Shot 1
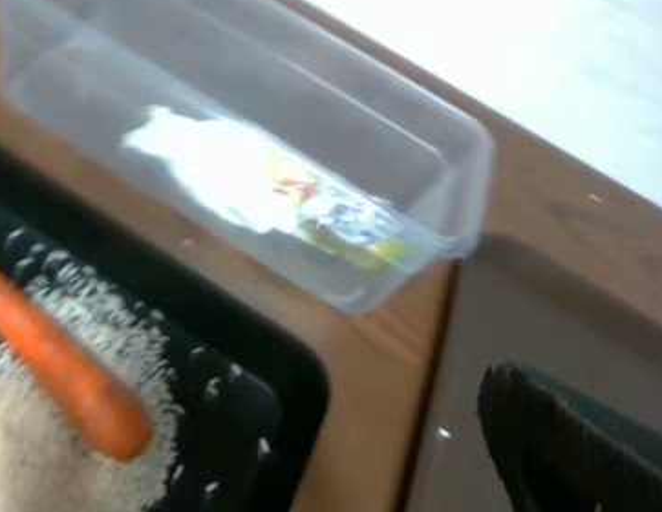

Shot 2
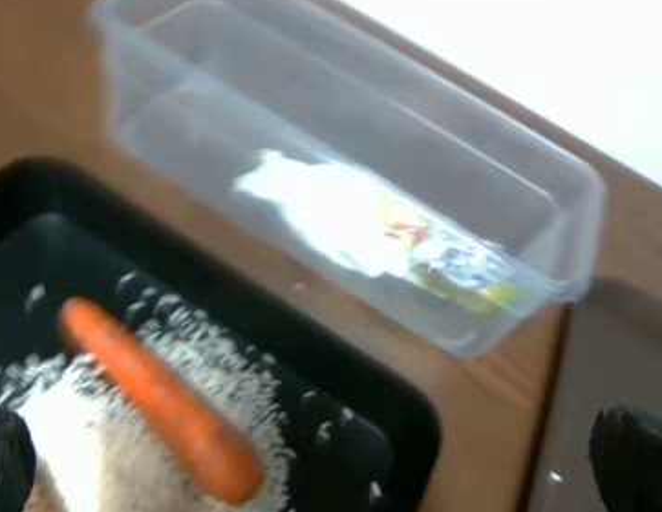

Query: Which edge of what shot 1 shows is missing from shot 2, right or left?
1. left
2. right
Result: 2. right
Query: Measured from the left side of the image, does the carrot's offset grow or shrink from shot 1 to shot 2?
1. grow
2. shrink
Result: 1. grow
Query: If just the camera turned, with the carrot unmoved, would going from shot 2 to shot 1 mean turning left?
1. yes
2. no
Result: 2. no
